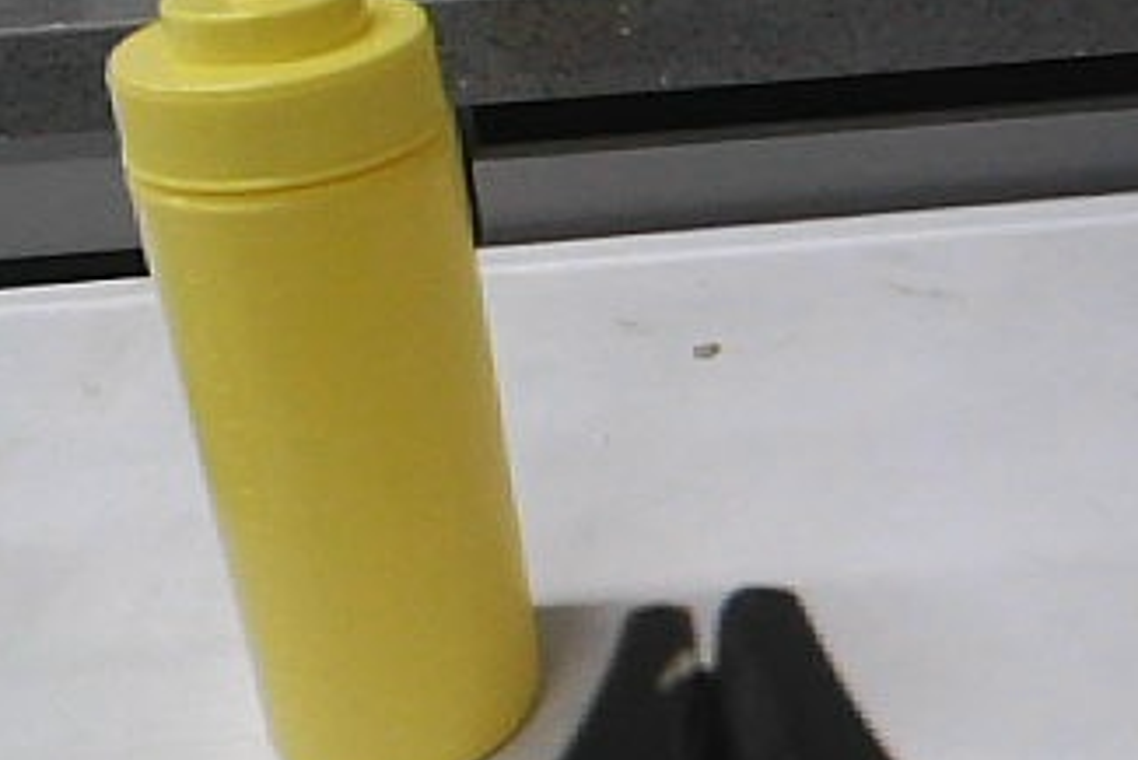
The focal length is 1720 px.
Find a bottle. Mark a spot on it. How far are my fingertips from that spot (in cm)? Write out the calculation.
Where the fingertips would meet: pixel (755, 731), depth ~ 11.7 cm
Bottle: pixel (281, 106), depth ~ 31.0 cm
Ahead = object depth - fingertip depth = 31.0 - 11.7 = 19.3 cm
Right of the fingertips ~ -8.0 cm
Down from the fingertips ~ -5.9 cm
Straight-line distance = sqrt(ahead**2 + right**2 + down**2) = sqrt(19.3**2 + (-8.0)**2 + (-5.9)**2) = 21.7 cm
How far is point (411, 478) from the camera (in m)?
0.353
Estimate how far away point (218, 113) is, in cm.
30.8
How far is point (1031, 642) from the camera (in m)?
0.402
